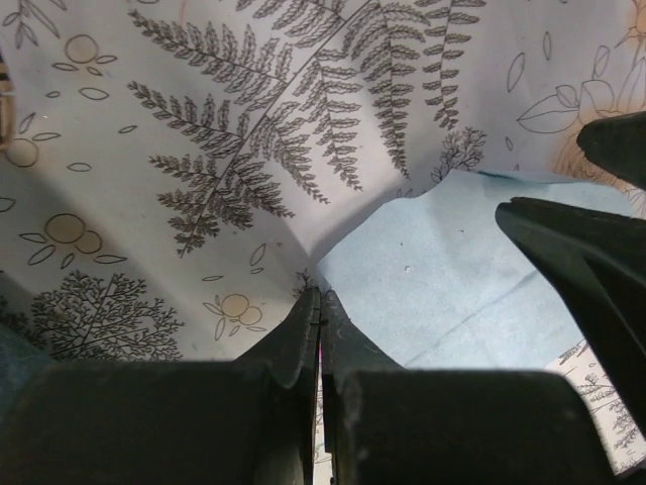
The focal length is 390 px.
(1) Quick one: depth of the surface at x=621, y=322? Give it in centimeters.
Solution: 10.3 cm
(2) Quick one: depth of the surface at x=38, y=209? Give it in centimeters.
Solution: 11.7 cm
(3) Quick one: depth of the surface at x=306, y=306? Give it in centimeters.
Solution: 12.0 cm
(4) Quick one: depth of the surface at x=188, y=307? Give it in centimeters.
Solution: 14.2 cm
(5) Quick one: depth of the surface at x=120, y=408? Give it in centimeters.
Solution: 3.2 cm
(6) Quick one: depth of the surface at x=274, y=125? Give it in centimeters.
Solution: 12.3 cm
